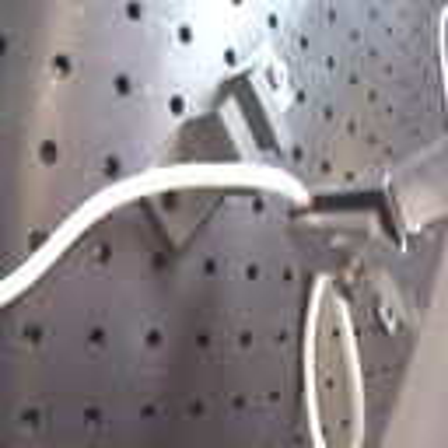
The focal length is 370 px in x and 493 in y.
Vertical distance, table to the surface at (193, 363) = 0.0 cm
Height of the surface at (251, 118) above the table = 1.9 cm
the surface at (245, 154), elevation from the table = 2.8 cm
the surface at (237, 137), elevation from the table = 2.9 cm
